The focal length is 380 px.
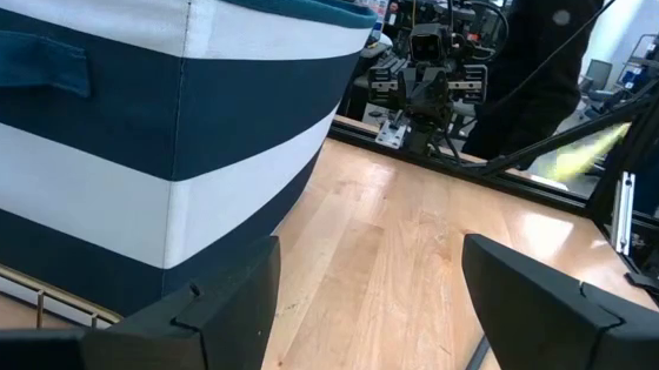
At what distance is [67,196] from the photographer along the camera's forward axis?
0.219m

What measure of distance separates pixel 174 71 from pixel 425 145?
26.57 inches

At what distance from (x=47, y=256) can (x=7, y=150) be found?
0.074 metres

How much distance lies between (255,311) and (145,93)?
130mm

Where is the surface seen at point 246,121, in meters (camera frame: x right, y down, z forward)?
(-0.047, -0.036, 0.217)

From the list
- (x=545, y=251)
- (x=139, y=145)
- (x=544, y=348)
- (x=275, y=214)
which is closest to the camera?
(x=544, y=348)

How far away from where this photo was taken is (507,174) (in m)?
0.788

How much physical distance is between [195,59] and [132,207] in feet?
0.313

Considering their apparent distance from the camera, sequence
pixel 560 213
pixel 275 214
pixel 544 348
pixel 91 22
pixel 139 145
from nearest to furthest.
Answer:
pixel 544 348
pixel 91 22
pixel 139 145
pixel 275 214
pixel 560 213

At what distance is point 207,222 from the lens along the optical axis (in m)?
0.239

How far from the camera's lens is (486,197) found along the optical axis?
2.315ft

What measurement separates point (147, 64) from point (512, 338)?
0.168 meters

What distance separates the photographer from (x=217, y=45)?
167 millimetres

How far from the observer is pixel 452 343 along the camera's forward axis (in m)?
0.363

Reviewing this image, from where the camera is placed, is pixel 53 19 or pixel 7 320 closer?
pixel 53 19

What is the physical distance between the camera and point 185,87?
0.168m

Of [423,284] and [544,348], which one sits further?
[423,284]

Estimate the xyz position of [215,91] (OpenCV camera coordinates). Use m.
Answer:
(-0.054, -0.045, 0.181)

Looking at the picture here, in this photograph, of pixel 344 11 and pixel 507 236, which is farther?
pixel 507 236

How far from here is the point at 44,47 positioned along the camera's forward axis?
172 millimetres

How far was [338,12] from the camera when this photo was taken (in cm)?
24.6

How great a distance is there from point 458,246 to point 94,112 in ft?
1.538

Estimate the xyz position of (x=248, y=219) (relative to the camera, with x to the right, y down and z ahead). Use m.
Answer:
(-0.063, 0.027, 0.300)
